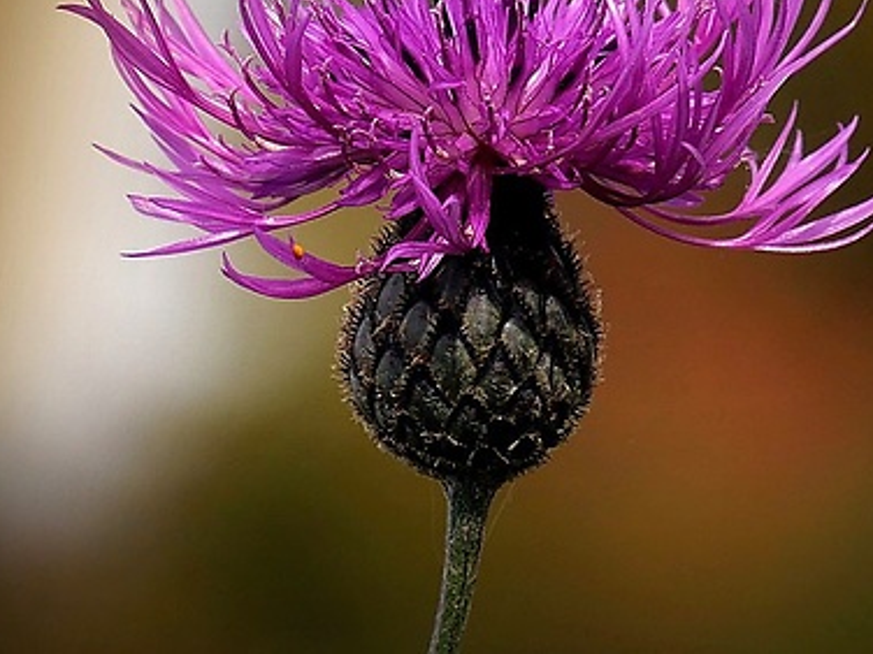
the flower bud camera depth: 15.0 centimetres
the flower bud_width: 1.5 centimetres
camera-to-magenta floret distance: 15.0 centimetres
